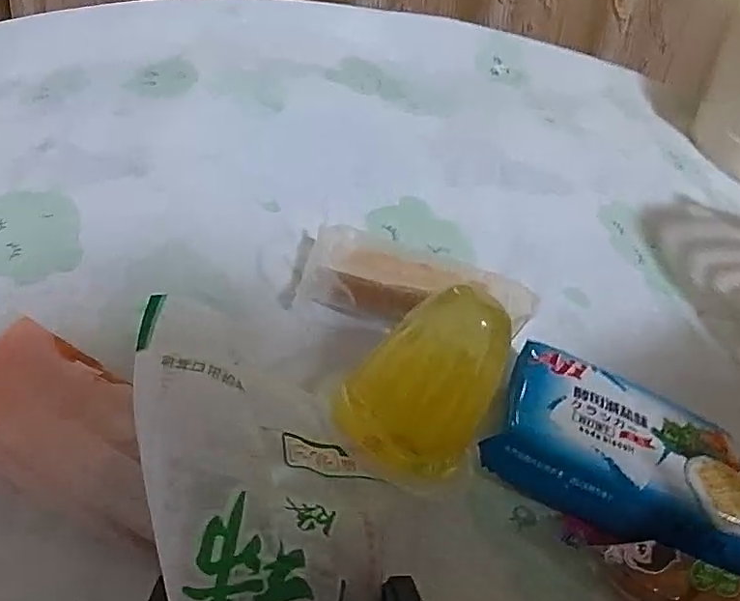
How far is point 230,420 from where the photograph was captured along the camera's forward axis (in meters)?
0.112

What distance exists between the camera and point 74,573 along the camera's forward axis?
0.114 m

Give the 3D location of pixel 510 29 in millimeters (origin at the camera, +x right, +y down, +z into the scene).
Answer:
(227, -434, 853)

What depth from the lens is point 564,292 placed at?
8.97 inches

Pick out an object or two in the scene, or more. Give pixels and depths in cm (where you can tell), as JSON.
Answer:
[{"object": "yellow jelly cup", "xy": [425, 385], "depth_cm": 13.7}, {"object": "blue cracker pack", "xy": [618, 452], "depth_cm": 14.2}, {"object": "small colourful packet", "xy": [686, 587], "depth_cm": 12.2}, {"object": "orange packet", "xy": [39, 423], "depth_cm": 13.4}, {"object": "clear-wrapped cake", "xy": [386, 273]}]

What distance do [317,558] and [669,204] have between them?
12.28 inches

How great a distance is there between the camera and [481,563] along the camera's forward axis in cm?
13.6

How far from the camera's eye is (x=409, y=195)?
26.0cm

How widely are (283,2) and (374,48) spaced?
71 mm

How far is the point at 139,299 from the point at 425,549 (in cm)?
12.0

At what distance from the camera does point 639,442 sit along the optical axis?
0.484ft

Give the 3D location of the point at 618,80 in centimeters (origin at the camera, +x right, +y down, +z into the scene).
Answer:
(22.0, -20.2, 46.9)

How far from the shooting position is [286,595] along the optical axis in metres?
0.090

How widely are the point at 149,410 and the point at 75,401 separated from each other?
4.5 centimetres

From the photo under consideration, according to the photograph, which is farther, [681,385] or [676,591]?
[681,385]

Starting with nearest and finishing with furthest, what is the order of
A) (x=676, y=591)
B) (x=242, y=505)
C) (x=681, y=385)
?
(x=242, y=505), (x=676, y=591), (x=681, y=385)

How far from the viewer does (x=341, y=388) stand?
150mm

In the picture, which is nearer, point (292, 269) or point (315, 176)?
point (292, 269)
